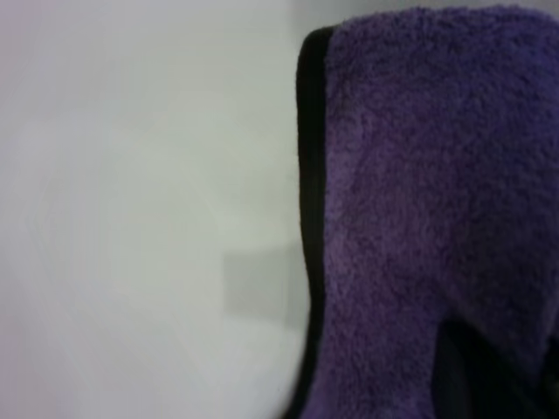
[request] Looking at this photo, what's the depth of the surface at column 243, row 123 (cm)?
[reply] 18
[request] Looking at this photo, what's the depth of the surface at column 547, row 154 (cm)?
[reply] 11
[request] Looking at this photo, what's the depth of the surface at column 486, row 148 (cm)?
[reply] 11
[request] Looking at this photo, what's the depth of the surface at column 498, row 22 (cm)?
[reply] 11
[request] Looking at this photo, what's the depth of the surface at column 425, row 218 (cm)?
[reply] 12
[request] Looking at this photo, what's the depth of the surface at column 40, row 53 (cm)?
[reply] 19
